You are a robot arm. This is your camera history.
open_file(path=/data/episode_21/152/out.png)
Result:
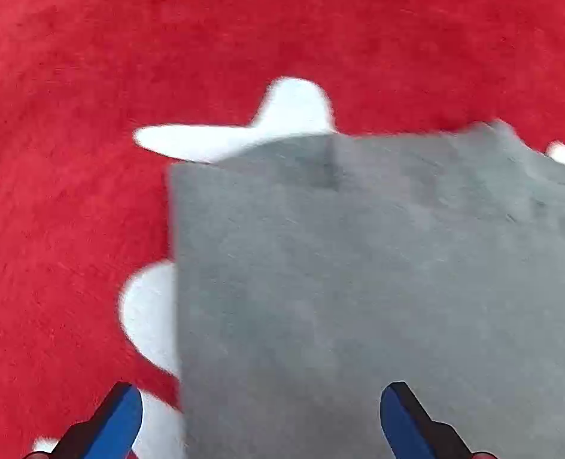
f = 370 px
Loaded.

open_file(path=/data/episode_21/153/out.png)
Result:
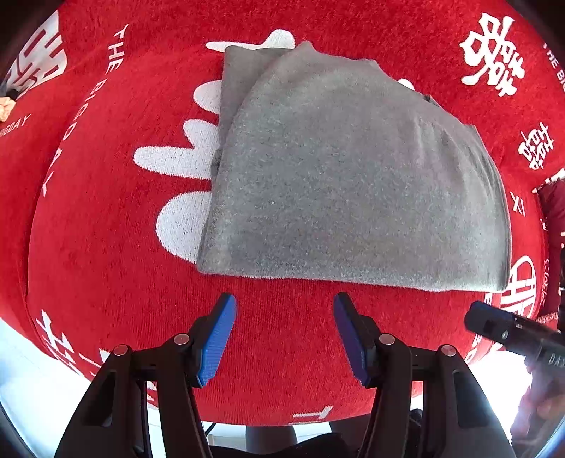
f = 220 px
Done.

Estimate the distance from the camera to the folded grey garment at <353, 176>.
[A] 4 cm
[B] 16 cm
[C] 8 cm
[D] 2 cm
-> B
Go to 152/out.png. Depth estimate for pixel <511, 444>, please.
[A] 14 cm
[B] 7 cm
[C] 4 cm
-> A
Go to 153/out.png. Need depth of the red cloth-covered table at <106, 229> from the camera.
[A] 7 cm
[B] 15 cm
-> B
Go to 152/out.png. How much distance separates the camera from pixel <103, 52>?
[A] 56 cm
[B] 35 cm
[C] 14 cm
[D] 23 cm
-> D
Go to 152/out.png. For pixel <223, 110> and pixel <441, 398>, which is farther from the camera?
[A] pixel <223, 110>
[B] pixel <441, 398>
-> A
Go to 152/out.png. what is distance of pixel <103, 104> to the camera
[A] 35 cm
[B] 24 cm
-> B
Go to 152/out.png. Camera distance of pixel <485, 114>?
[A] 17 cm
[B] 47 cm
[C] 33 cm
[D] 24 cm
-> D
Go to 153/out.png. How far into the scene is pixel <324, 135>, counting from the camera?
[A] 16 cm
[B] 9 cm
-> A
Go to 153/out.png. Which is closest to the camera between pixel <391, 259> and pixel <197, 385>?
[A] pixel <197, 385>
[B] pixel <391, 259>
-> A
